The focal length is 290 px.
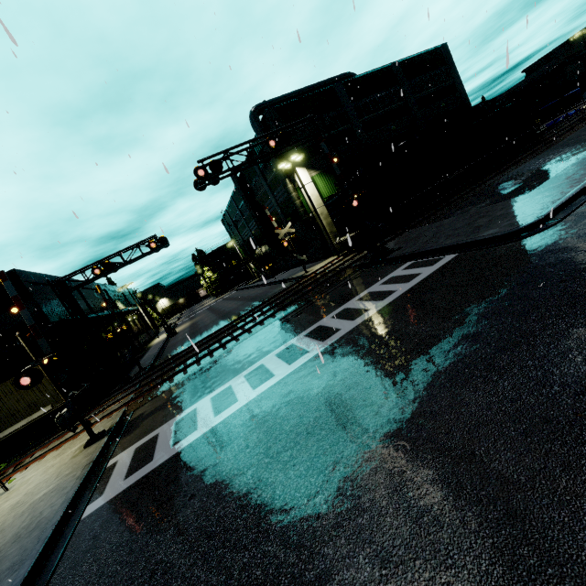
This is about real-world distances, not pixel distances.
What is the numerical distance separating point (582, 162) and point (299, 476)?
61.6 feet

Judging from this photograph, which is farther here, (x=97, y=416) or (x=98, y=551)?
(x=97, y=416)

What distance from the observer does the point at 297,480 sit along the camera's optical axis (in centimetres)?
492

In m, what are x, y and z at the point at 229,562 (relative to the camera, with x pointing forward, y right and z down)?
(4.14, -0.90, 3.81)

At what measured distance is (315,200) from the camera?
2819 cm

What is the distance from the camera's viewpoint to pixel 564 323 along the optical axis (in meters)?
5.14

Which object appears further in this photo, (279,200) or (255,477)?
(279,200)

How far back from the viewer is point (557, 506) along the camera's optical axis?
2.89 m

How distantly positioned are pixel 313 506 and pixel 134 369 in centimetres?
2769

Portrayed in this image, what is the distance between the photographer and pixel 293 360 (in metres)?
10.0

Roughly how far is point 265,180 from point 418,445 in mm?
34665

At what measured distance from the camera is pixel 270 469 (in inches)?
217

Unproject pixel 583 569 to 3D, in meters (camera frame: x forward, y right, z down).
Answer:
(2.43, 2.41, 2.29)

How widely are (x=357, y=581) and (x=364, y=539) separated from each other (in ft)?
1.39

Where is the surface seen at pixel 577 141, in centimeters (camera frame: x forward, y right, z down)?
(2239, 2173, -1158)

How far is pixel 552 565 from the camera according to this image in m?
2.54

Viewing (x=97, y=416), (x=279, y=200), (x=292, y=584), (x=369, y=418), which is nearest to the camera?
(x=292, y=584)

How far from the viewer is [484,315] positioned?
6.64m

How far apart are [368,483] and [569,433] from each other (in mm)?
2528

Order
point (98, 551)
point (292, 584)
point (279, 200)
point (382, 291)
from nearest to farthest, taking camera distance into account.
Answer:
point (292, 584), point (98, 551), point (382, 291), point (279, 200)

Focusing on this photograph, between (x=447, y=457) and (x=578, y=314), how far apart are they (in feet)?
12.1

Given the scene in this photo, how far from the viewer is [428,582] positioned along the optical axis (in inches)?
112

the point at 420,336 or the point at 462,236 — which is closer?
the point at 420,336
